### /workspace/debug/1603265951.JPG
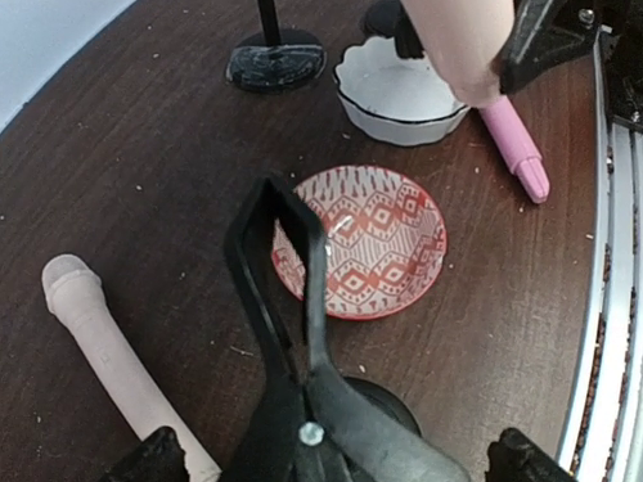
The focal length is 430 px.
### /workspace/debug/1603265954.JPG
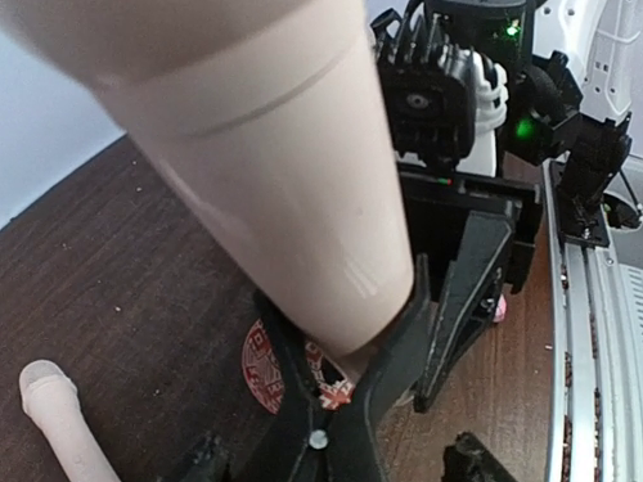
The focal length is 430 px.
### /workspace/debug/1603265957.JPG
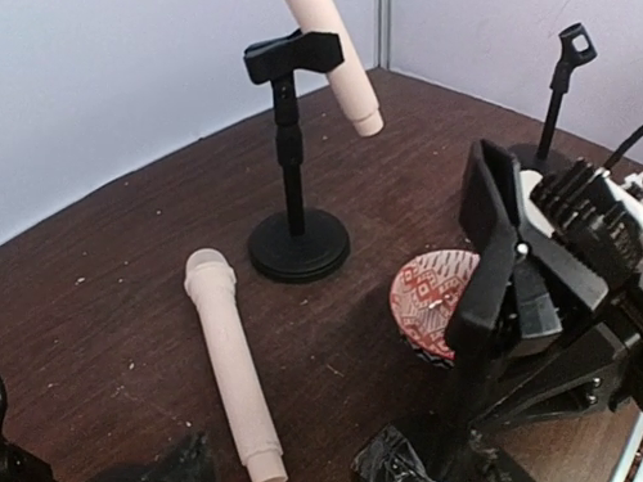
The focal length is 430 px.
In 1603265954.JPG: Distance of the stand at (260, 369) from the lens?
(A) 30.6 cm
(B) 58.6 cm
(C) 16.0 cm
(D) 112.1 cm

(A)

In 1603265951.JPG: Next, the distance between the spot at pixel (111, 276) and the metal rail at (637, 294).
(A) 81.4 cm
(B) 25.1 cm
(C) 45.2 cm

(C)

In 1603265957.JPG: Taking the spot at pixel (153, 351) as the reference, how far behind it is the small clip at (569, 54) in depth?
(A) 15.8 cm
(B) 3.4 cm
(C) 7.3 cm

(C)

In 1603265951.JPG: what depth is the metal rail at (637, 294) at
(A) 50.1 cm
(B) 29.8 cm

(B)

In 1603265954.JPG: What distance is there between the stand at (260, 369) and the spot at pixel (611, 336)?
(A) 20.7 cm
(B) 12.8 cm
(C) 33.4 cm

(C)

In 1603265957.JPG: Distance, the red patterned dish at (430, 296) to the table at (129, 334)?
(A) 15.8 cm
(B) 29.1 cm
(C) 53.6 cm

(B)

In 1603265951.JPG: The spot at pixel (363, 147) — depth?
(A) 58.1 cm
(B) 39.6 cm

(B)

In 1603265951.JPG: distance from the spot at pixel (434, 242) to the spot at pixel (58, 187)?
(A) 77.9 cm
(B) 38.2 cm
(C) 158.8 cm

(B)

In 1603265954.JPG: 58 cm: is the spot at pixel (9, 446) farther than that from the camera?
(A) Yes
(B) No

(B)

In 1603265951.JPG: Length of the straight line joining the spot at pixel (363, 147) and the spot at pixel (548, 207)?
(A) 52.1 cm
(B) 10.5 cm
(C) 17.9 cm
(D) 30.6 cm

(C)

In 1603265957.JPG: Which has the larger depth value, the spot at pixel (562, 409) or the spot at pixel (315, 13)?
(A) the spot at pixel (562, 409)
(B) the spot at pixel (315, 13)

(B)

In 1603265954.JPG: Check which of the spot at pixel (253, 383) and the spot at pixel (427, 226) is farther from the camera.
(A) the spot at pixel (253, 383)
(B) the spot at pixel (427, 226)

(A)

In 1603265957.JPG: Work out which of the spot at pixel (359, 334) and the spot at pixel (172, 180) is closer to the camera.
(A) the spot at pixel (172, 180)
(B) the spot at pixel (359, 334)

(B)

